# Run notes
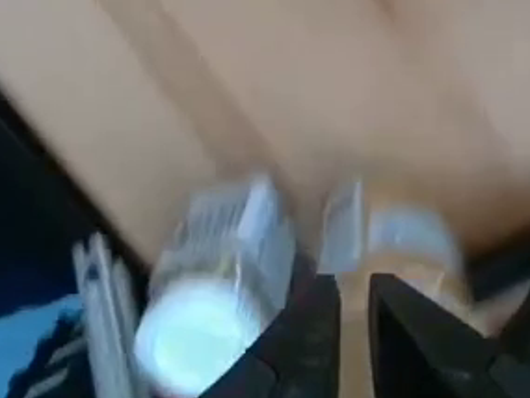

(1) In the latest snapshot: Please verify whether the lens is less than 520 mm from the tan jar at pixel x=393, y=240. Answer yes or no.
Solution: yes
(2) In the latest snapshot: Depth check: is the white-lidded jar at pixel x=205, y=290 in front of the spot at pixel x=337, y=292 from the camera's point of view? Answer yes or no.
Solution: no
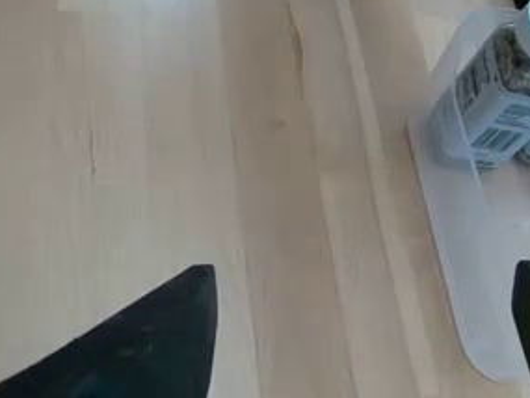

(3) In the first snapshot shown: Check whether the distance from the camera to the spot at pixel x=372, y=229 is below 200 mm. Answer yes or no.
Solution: no
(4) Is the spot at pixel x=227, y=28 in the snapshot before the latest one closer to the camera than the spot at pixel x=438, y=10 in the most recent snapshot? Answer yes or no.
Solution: yes
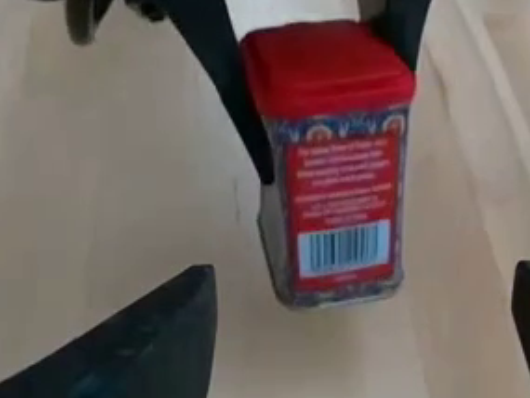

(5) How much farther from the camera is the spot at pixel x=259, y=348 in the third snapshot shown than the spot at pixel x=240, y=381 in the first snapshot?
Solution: 184 mm
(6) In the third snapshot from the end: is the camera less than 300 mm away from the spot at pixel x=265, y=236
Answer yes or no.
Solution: yes
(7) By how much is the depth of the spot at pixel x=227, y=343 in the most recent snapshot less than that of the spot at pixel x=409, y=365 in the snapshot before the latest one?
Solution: 53 mm
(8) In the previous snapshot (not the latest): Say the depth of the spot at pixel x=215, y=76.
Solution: around 355 mm
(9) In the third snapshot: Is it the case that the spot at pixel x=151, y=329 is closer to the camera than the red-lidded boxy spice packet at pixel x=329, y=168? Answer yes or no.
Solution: yes
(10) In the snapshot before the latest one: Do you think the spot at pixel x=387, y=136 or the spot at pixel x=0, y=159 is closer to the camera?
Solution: the spot at pixel x=0, y=159
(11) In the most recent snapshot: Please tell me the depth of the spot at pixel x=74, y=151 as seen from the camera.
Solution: around 304 mm
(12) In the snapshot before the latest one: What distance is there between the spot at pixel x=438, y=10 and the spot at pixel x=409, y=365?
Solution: around 262 mm
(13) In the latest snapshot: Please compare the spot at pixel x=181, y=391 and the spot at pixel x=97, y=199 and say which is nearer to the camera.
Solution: the spot at pixel x=181, y=391
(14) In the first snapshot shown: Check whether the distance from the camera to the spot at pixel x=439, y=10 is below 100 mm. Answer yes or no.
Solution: no
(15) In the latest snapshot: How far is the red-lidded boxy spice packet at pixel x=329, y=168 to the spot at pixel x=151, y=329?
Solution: around 104 mm
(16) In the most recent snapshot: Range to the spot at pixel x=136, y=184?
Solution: around 295 mm
